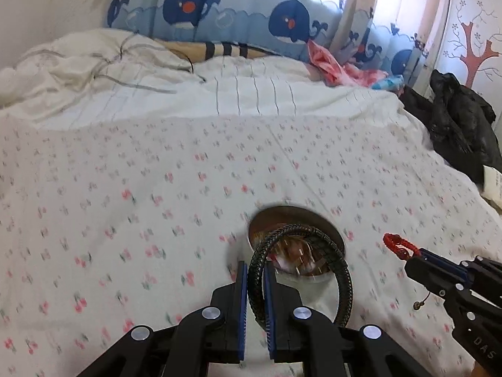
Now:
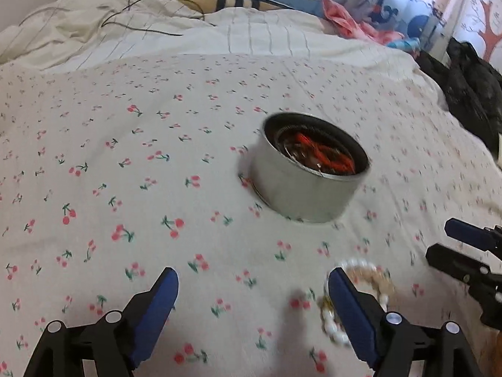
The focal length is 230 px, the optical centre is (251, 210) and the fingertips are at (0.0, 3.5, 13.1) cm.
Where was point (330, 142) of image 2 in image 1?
[310, 234]
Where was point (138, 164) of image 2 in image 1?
[138, 260]
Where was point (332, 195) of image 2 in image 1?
[310, 293]
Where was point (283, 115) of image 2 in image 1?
[266, 209]
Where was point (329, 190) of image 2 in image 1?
[307, 289]
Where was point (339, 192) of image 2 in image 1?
[314, 288]
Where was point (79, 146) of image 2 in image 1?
[80, 232]
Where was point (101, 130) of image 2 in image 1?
[99, 215]
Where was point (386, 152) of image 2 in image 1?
[366, 222]
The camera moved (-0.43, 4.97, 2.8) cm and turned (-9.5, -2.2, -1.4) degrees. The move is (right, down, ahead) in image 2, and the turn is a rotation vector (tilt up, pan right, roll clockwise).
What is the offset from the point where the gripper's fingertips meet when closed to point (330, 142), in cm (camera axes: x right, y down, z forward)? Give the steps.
In image 1: (310, 234)
Lens distortion: too large to triangulate
Depth ≈ 20.9 cm
Right of the camera ≈ 7.7 cm
Down from the camera ≈ -6.7 cm
Offset = (right, down, depth) - fingertips = (7.7, -6.7, 20.9) - (0.0, 3.5, 13.1) = (7.7, -10.2, 7.8) cm
Between the fingers? no
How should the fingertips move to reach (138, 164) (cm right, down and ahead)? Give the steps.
In image 1: (138, 260)
Lens distortion: too large to triangulate
Depth ≈ 17.7 cm
Right of the camera ≈ -9.7 cm
Down from the camera ≈ -4.0 cm
Offset = (right, down, depth) - fingertips = (-9.7, -4.0, 17.7) - (0.0, 3.5, 13.1) = (-9.7, -7.5, 4.6) cm
Between the fingers? no
